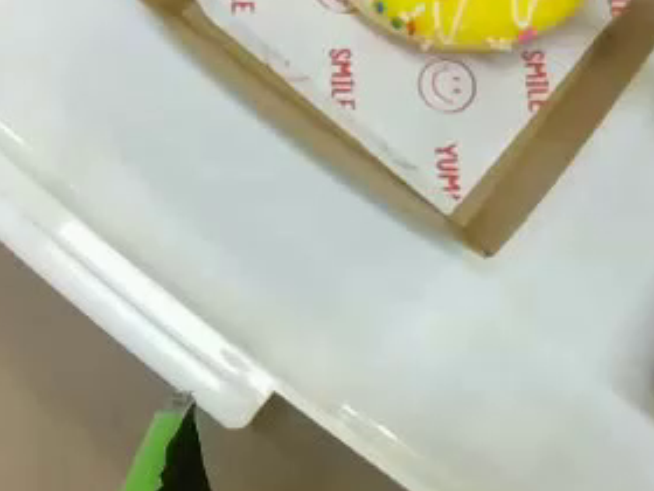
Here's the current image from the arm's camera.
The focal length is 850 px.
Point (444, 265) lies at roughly 24.8 centimetres from the camera.
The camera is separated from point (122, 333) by 22.5 centimetres.
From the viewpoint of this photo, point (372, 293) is 24.7 centimetres away.
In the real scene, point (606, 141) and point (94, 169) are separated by 15.7 centimetres, point to point.
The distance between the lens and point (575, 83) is 24.5 centimetres.
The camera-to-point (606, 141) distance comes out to 25.4 centimetres.
